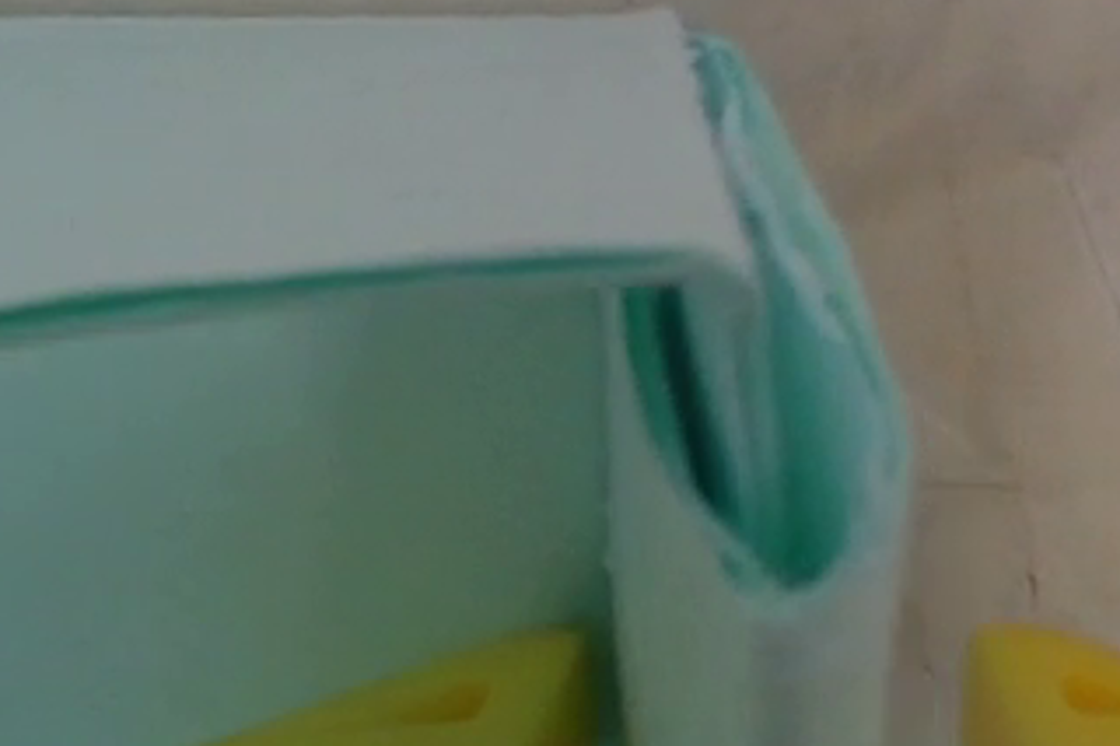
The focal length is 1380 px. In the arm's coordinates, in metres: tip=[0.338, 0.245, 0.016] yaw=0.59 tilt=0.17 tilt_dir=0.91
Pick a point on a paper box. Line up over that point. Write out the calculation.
Paper box: at (103, 492)
Where the gripper would land: (772, 698)
Gap right in the picture ≈ -0.041 m
Gap up in the picture ≈ 0.020 m
Picture right, in the arm's axes = (cos(yaw), sin(yaw)) = (cos(0.59), sin(0.59)) = (0.831, 0.556)
Picture up, in the arm's axes = (-sin(yaw), cos(yaw)) = (-0.556, 0.831)
Move = gap right × picture right + gap up × picture up = -0.041 × (0.831, 0.556) + 0.020 × (-0.556, 0.831) = (-0.045, -0.006) m
Goal = tip + move = (0.338, 0.245) + (-0.045, -0.006) = (0.293, 0.239) m
Length of the move = √((-0.045)² + (-0.006)²) = 0.045 m
Already lined up (within 0.02 m)? 0.045 ≥ 0.02, so no
